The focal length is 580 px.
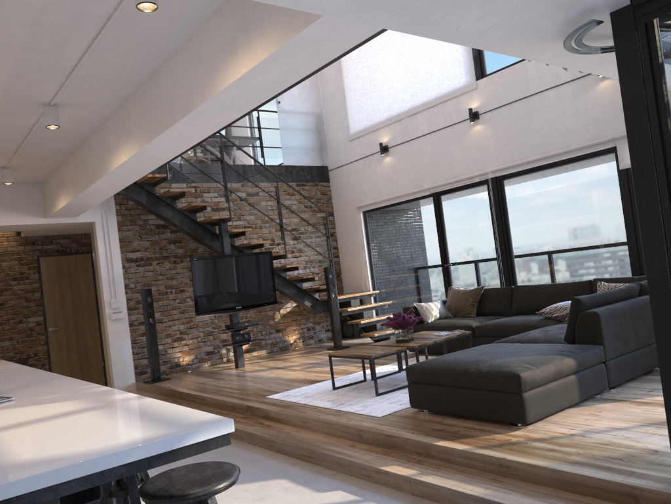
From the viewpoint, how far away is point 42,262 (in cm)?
875

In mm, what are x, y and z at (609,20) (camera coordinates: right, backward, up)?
(1232, -2610, 1081)

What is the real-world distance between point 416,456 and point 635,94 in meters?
2.34

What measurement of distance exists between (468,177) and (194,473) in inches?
246

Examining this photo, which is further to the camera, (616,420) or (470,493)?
(616,420)

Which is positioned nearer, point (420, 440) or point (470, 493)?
point (470, 493)

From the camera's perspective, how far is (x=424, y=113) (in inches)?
321

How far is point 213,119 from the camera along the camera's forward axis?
3.93 meters

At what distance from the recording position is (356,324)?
8933mm

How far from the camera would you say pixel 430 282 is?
8453 millimetres

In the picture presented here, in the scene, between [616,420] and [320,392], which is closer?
[616,420]

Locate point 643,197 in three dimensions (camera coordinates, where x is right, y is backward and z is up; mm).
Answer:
(1318, -2483, 272)

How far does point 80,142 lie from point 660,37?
5045 mm

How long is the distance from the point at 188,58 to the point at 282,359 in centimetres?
510

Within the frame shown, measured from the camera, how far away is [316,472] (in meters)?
3.84

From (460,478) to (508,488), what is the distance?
0.29 m

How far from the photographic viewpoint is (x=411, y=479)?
10.6ft

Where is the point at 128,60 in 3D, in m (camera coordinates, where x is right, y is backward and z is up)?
(-1.38, -3.88, 1.34)

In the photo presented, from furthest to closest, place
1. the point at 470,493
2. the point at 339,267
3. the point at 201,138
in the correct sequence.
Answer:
the point at 339,267, the point at 201,138, the point at 470,493

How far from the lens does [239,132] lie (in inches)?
360

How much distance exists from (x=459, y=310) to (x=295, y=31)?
16.0ft

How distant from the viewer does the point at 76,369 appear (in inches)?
351

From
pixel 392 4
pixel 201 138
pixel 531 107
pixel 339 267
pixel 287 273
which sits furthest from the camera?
pixel 339 267
